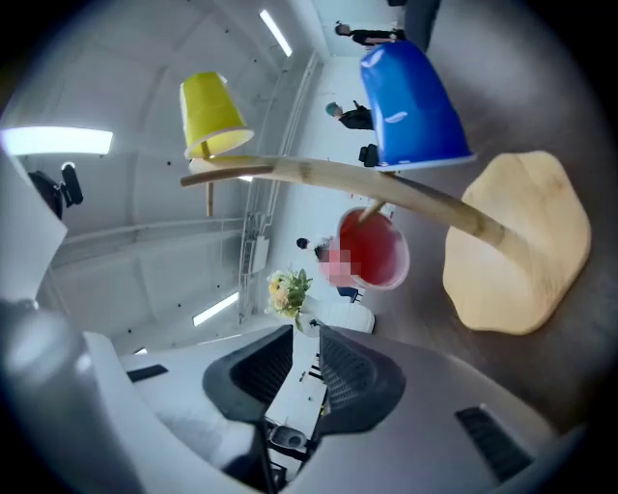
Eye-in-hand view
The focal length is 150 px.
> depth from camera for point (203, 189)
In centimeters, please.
216.6 centimeters
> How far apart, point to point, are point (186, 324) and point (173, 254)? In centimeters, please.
140.4 centimeters
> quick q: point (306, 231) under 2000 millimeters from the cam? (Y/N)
N
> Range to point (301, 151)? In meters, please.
2.987 meters
